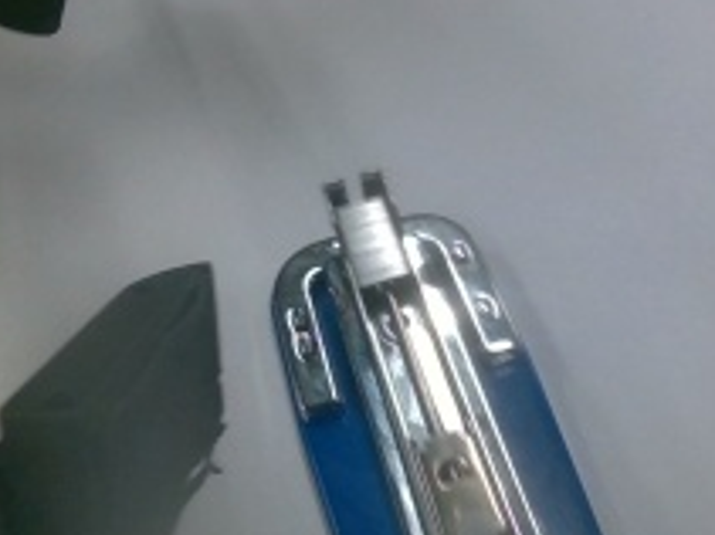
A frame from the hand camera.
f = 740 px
camera to the spot at pixel (462, 259) distance pls
Answer: 18.3 centimeters.
Find the difference in distance from the camera, the spot at pixel (137, 201) versus the stapler at (428, 414).
Answer: 7.9 centimeters.
Of the spot at pixel (587, 66) and the spot at pixel (198, 286), which has the smaller depth?
Answer: The spot at pixel (198, 286).
Between the stapler at (428, 414) and the spot at pixel (137, 201), what's the distance?
Answer: 12.6 centimeters.
From where this photo was taken, how far away is the spot at pixel (113, 333)?
Answer: 8.0 centimeters.
